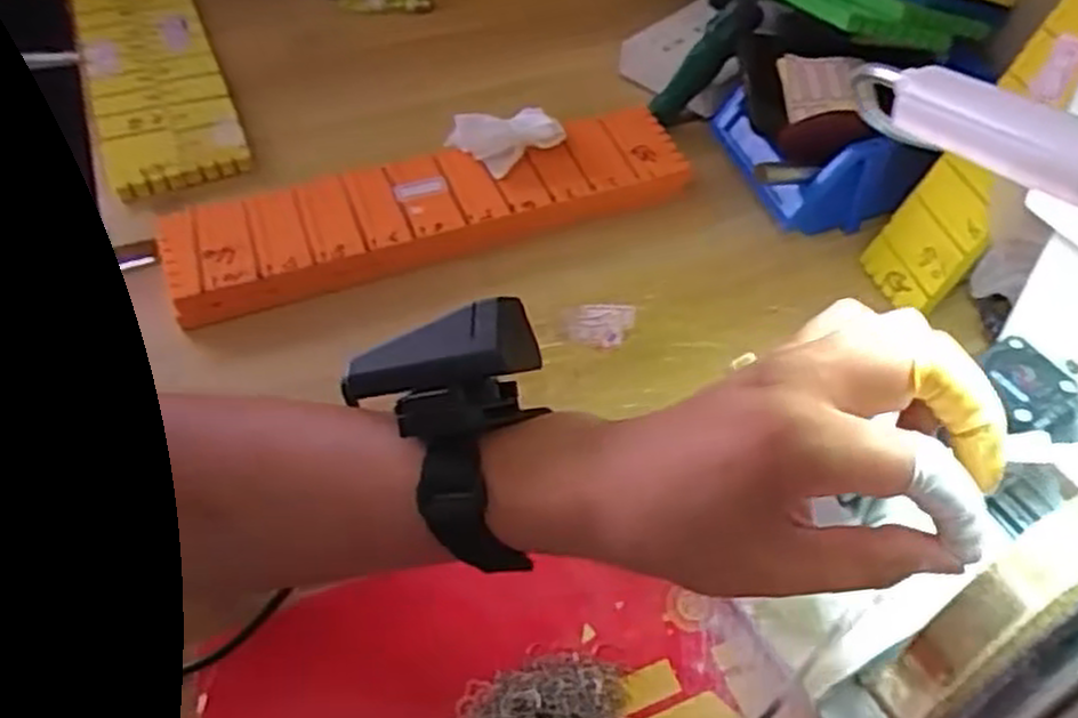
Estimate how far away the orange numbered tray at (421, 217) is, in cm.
61.9
